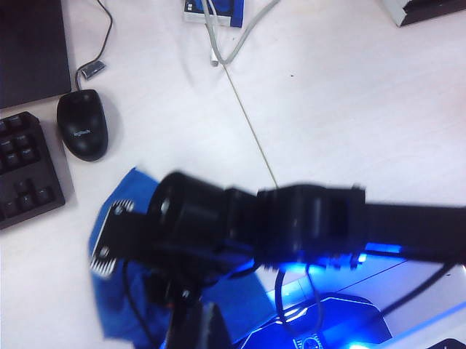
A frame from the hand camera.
side shift to align with the keyboard at (31, 193)	0.258 m to the left
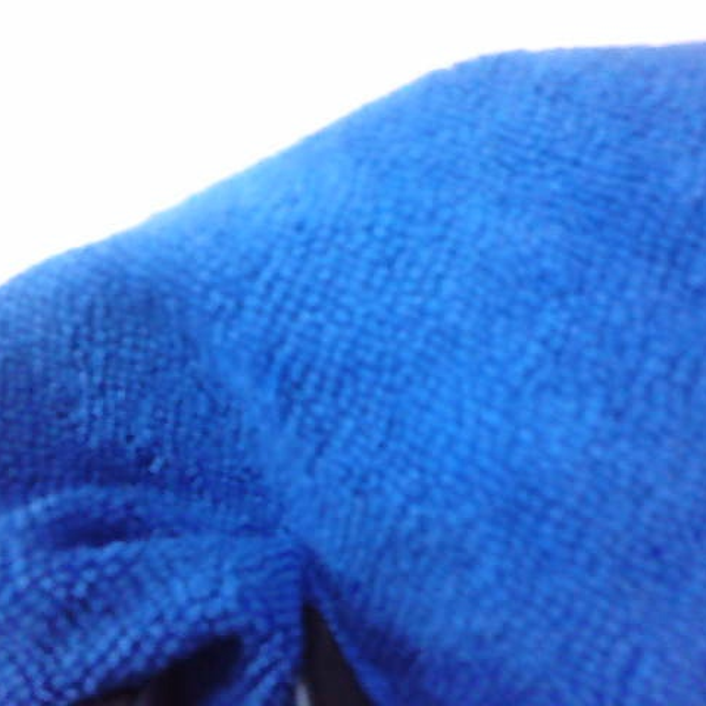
side shift to align with the blue rag	0.026 m to the right
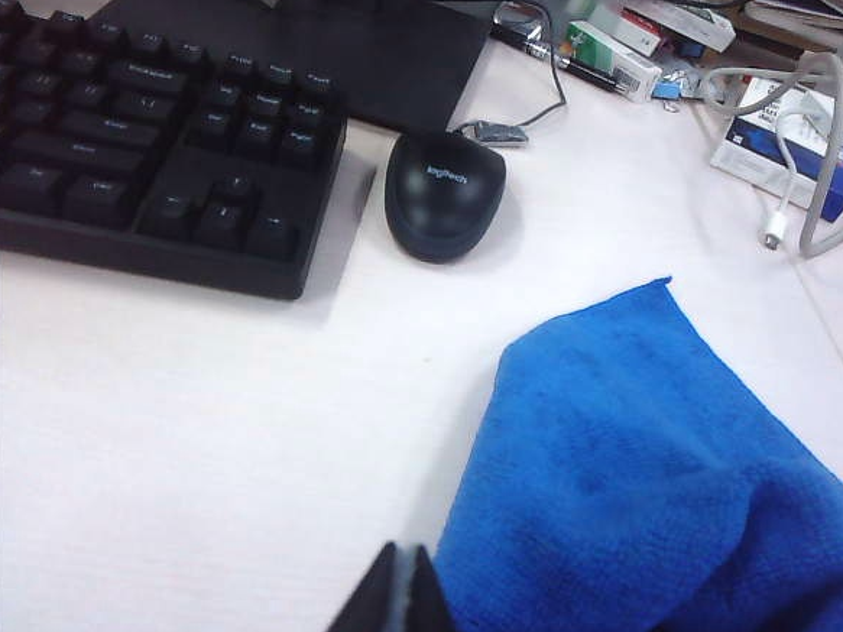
side shift to align with the keyboard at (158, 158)	0.126 m to the left
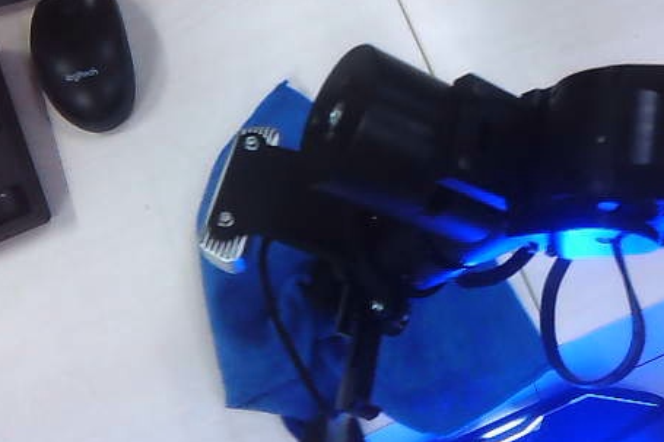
side shift to align with the mouse	0.207 m to the left
